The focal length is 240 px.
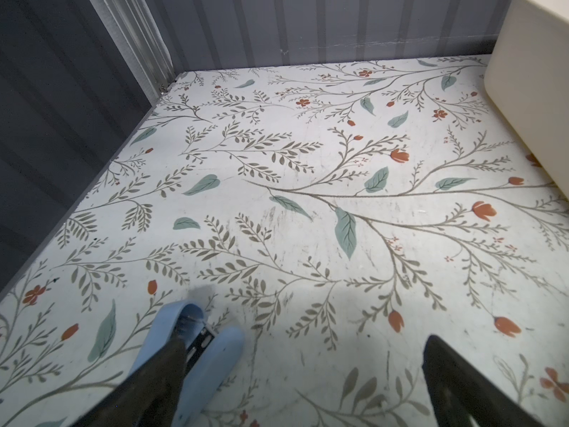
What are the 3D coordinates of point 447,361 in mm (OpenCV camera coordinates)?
(54, 46, 75)

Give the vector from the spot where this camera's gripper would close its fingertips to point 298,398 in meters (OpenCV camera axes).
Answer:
(0.000, 0.035, 0.023)

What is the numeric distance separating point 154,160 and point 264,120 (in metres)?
0.117

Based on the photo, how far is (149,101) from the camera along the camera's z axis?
0.405 m

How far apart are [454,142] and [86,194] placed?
342 millimetres

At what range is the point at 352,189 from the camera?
189 millimetres

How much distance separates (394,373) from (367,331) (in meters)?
0.021

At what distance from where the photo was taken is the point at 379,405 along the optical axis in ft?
0.362

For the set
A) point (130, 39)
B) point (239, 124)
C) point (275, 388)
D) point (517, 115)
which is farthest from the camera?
point (130, 39)

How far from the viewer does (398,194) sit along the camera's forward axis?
0.179m

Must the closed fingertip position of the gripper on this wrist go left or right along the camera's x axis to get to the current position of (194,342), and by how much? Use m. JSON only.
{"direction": "left", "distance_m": 0.051}

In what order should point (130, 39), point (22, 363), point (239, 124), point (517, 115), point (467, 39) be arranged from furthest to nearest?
point (130, 39), point (467, 39), point (239, 124), point (517, 115), point (22, 363)

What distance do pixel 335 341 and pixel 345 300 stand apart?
0.022 metres

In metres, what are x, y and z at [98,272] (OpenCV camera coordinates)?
(-0.130, 0.039, 0.180)

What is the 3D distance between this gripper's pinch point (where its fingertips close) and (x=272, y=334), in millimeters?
46

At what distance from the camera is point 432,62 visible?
11.22 inches

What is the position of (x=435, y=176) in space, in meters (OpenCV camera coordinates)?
(0.121, -0.028, 0.182)

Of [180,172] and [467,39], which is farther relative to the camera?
[467,39]

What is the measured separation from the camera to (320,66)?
1.036ft

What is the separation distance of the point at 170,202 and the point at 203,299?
0.094 m

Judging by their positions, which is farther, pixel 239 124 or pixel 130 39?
pixel 130 39

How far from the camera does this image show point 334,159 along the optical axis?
0.694 feet

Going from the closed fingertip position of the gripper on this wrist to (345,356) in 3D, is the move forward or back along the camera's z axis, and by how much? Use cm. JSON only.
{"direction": "forward", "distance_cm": 2.9}

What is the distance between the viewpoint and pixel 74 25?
0.302 metres

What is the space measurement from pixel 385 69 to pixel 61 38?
0.374 meters

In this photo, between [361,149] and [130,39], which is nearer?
[361,149]

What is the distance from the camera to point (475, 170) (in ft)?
0.587
